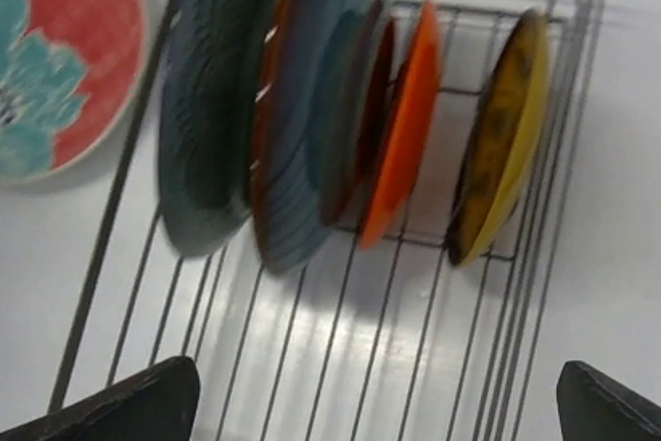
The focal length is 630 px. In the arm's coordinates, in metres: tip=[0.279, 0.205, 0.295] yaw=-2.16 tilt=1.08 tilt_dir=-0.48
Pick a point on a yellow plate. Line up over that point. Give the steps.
Yellow plate: pixel (486, 206)
Where the gripper would land: (478, 405)
Error right in the picture ≈ 0.015 m
Error up in the picture ≈ 0.104 m
Picture right, in the arm's axes = (cos(yaw), sin(yaw)) = (cos(-2.16), sin(-2.16)) = (-0.556, -0.831)
Picture up, in the arm's axes = (-sin(yaw), cos(yaw)) = (0.831, -0.556)
Move = error right * picture right + error up * picture up = 0.015 * (-0.556, -0.831) + 0.104 * (0.831, -0.556) = (0.078, -0.070) m
New position = tip + move = (0.279, 0.205) + (0.078, -0.070) = (0.357, 0.135) m
Length of the move = sqrt(0.078^2 + (-0.070)^2) = 0.105 m
Lined up already (within 0.02 m)? 0.105 >= 0.02, so no
